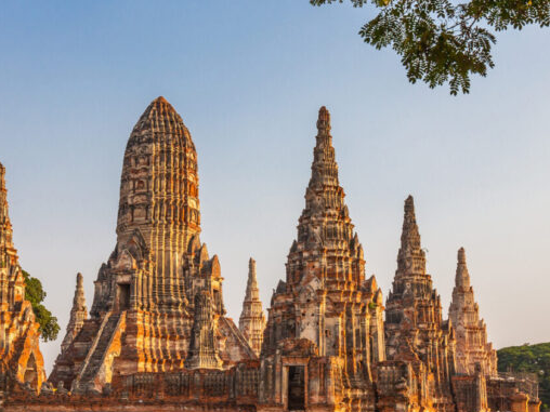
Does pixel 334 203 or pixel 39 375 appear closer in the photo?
pixel 334 203

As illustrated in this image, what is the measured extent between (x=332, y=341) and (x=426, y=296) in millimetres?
15296

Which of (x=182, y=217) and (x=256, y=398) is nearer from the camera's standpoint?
(x=256, y=398)

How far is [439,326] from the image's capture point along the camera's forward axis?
1851 inches

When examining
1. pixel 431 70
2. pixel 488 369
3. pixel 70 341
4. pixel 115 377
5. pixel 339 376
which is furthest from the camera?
pixel 488 369

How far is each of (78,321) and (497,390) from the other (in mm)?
23564

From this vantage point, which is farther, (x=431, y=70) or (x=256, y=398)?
(x=256, y=398)

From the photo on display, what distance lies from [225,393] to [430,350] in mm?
13867

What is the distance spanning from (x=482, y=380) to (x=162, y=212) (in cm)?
1820

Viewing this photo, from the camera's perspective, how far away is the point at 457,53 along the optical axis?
7477 mm

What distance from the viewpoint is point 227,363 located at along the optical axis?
44.8 m

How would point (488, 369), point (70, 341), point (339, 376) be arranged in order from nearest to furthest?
1. point (339, 376)
2. point (70, 341)
3. point (488, 369)

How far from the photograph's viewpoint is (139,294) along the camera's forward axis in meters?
43.5

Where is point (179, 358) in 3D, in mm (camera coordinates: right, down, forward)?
(-4889, 7738, 43429)

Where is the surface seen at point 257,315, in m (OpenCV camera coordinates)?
(-1.23, 7.07, 56.05)

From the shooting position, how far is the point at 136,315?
42546 mm

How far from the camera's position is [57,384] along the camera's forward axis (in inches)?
1675

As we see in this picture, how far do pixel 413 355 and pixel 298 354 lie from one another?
793 cm

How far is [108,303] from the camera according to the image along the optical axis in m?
45.4

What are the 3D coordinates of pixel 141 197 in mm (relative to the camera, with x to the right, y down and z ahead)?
(-7307, -468, 46323)

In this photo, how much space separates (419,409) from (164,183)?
19.6 m

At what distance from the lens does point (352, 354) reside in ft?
110

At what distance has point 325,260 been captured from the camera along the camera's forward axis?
1361 inches
